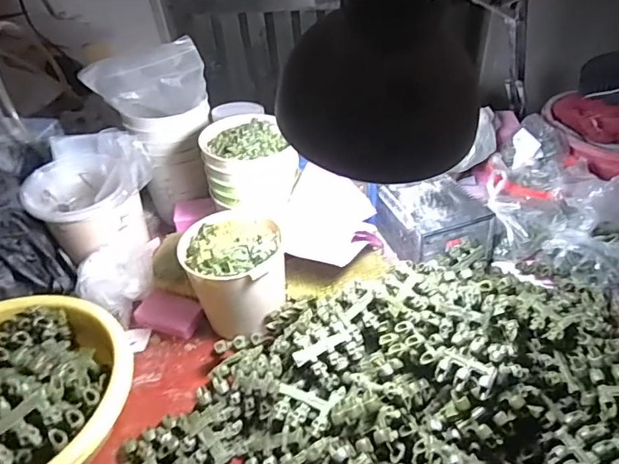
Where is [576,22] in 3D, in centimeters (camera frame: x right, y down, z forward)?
(71.1, -55.7, 118.0)

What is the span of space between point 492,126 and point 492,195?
120mm

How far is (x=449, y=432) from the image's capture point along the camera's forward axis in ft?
1.40

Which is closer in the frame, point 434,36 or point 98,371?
point 434,36

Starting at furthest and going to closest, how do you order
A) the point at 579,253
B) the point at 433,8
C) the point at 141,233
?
the point at 141,233
the point at 579,253
the point at 433,8

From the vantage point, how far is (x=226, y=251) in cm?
53.2

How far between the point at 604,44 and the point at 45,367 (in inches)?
51.44

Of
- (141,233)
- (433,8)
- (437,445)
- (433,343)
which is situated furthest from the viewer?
(141,233)

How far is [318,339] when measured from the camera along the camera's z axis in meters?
0.48

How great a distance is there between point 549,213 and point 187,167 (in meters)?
0.52

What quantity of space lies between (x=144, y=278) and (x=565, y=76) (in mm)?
1226

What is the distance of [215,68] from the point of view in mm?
1378

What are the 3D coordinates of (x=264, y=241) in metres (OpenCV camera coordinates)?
(-0.047, 0.011, 0.533)

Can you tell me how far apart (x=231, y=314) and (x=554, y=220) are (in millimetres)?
459

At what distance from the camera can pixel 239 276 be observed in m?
0.51

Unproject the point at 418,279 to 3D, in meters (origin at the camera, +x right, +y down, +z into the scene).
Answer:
(0.119, 0.052, 0.499)

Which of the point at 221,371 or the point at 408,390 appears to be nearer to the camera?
the point at 408,390

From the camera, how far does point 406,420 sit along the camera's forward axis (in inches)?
17.27

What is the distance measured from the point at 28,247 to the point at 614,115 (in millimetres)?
857

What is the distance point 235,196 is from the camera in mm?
583

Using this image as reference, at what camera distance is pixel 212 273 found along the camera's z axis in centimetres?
52.2

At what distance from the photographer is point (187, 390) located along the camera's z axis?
541mm

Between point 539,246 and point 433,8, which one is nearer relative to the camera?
point 433,8
